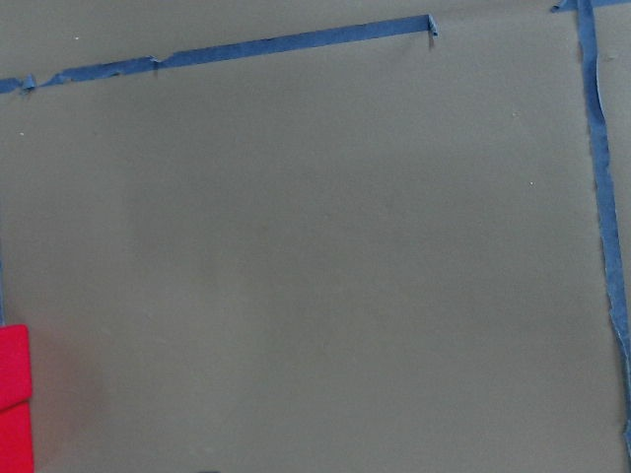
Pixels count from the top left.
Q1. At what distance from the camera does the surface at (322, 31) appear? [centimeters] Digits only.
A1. 29.4

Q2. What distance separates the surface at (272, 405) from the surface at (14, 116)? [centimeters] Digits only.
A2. 26.7

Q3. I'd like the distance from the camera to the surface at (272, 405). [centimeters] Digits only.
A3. 29.1

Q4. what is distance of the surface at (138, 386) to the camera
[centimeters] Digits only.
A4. 30.2

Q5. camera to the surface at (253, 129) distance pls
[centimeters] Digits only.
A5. 29.8

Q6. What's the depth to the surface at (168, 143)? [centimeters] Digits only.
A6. 30.5

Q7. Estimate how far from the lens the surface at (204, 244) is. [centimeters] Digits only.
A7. 30.0

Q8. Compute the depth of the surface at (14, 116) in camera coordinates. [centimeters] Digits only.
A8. 31.9

